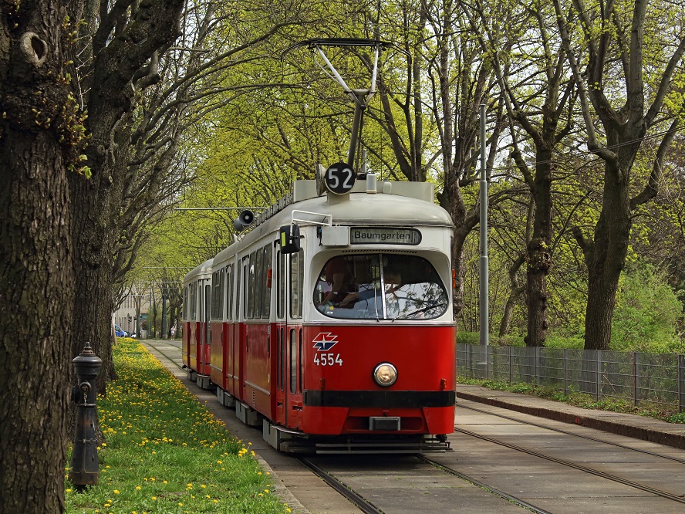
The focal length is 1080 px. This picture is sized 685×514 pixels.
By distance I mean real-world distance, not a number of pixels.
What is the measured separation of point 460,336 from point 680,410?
20394mm

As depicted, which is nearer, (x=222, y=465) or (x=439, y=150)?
(x=222, y=465)

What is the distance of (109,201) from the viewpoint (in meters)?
17.1

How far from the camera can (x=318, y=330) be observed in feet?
42.2

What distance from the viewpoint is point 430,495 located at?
10736 millimetres

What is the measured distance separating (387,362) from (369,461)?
176 cm

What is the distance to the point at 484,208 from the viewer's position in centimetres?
3043

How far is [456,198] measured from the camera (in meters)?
31.7

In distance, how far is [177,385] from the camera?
2772 cm

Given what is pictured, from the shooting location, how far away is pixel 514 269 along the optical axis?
42.6m

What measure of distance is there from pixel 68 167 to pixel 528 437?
11.4 meters

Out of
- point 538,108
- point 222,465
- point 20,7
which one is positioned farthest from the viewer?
point 538,108

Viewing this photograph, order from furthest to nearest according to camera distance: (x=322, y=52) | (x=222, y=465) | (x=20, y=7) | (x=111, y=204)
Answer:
(x=322, y=52) > (x=111, y=204) > (x=222, y=465) > (x=20, y=7)

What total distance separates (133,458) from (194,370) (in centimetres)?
1855

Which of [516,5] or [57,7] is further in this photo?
[516,5]

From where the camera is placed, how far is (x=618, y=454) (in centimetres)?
1476

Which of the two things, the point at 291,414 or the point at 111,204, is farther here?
the point at 111,204

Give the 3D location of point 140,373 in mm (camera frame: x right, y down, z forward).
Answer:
(-6157, 3530, 32659)

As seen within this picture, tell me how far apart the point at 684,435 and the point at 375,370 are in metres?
5.77

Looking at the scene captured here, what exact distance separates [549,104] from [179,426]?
1549 cm

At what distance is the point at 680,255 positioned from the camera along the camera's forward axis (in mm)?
38498

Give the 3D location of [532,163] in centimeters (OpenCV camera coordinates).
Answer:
(595, -293, 3372)

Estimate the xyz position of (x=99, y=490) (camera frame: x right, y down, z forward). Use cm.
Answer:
(-219, 210, 968)
